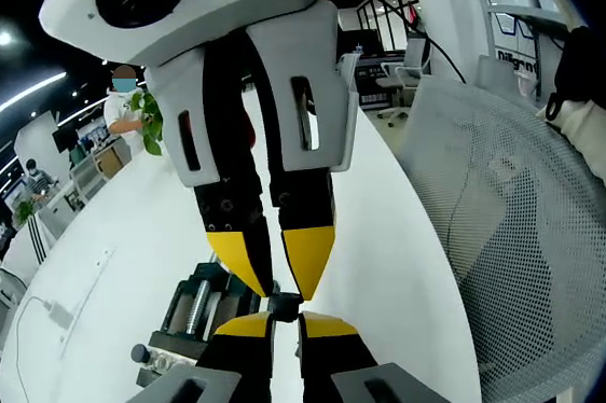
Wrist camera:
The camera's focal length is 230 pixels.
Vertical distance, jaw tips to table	8 centimetres.
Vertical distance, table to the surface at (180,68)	21 centimetres.
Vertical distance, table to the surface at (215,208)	15 centimetres.
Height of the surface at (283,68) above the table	20 centimetres.
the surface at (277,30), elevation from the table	21 centimetres.
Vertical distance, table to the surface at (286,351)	0 centimetres.
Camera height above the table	20 centimetres.
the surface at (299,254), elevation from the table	13 centimetres.
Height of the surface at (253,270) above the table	12 centimetres.
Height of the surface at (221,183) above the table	16 centimetres.
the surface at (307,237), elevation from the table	14 centimetres.
